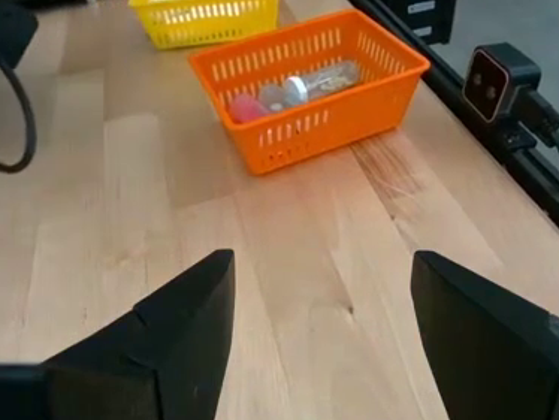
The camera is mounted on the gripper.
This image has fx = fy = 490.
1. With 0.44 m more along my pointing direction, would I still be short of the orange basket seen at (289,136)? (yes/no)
no
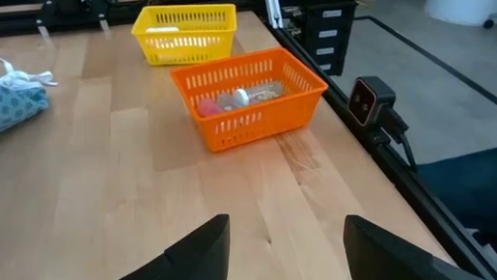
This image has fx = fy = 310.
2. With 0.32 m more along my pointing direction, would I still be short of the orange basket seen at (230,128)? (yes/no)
no
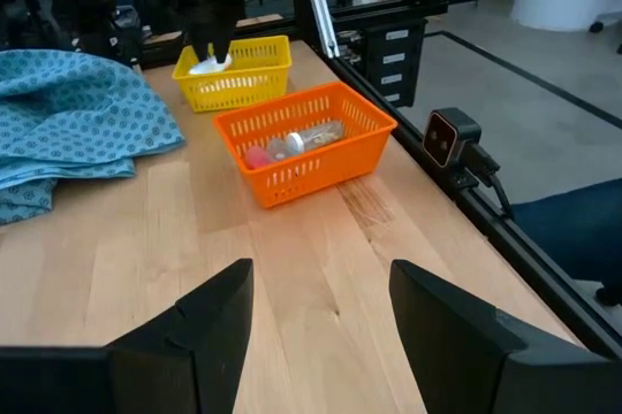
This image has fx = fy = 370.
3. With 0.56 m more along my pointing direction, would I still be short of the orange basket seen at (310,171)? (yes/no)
no
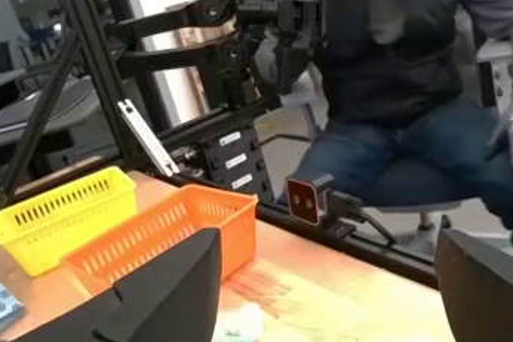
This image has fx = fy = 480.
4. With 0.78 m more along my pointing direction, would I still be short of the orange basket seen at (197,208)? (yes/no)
no
